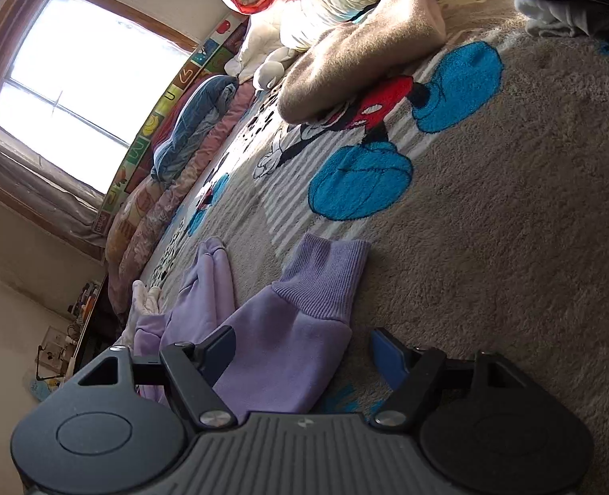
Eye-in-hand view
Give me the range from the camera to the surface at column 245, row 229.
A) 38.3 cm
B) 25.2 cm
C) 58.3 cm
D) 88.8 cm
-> A) 38.3 cm
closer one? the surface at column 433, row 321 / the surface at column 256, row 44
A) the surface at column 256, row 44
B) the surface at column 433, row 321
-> B) the surface at column 433, row 321
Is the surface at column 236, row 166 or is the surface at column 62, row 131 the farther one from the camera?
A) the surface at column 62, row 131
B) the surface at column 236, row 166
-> A) the surface at column 62, row 131
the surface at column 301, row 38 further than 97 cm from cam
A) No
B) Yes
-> A) No
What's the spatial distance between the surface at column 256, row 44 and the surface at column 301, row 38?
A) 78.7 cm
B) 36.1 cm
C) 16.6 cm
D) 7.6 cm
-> B) 36.1 cm
